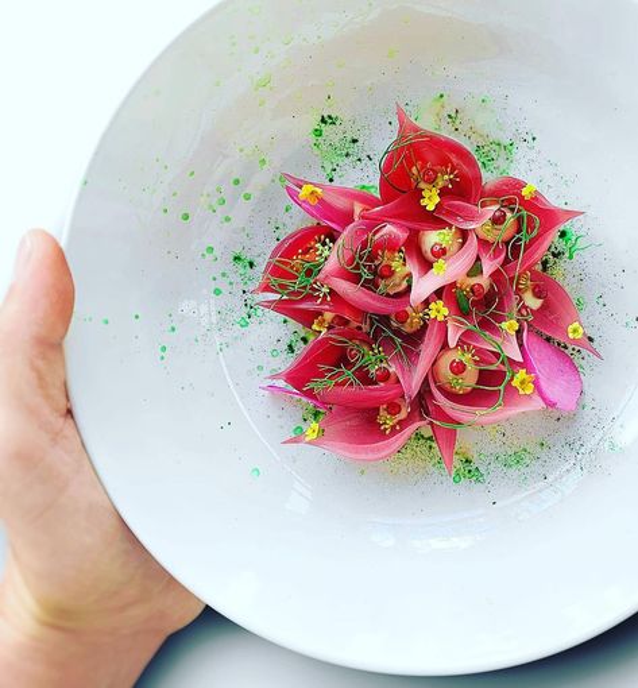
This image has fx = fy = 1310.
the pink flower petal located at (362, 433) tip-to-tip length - 5.2 cm
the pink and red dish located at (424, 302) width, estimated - 11.6 cm
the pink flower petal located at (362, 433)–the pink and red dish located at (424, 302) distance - 5.3 cm
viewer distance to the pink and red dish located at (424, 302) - 46.9 cm
